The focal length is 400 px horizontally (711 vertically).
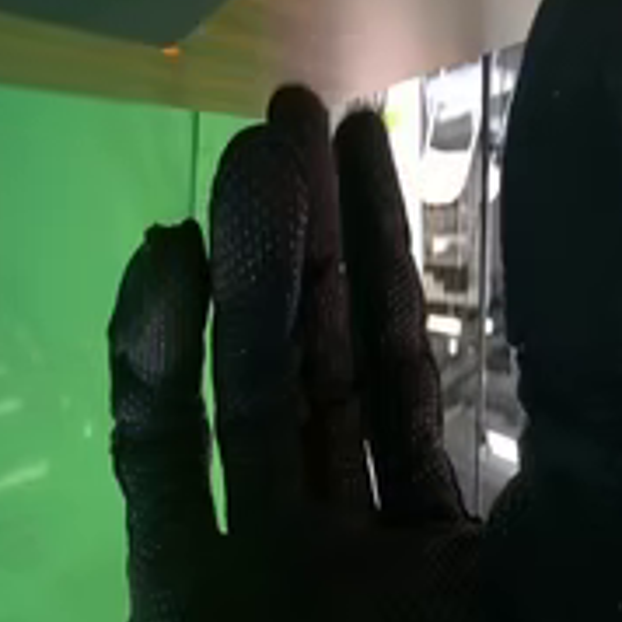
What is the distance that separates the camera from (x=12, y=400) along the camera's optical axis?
994 millimetres

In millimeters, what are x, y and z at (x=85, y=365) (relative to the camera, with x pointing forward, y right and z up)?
(1095, -625, -85)

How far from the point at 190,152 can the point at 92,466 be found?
0.600 m

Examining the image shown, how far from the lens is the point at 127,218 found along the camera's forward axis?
1.145m

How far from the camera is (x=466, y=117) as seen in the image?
7.461ft

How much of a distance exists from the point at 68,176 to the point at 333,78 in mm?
929

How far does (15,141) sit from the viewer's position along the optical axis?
973mm

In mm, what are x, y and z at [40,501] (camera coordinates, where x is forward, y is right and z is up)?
(1043, -716, -284)

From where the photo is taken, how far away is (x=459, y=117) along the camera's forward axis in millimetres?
2269

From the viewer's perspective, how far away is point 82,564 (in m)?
1.108

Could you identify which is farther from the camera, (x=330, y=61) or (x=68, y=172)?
(x=68, y=172)

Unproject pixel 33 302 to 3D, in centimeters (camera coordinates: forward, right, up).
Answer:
(101.0, -71.1, 1.3)

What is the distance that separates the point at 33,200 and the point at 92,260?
15.7cm

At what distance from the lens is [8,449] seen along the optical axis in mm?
995

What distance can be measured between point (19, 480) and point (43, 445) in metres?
0.069

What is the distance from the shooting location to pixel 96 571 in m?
1.130

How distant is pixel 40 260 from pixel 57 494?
356mm

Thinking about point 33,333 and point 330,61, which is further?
point 33,333

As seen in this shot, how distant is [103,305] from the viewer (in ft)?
3.648

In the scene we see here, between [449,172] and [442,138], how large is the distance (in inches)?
5.25

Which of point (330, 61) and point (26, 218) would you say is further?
point (26, 218)
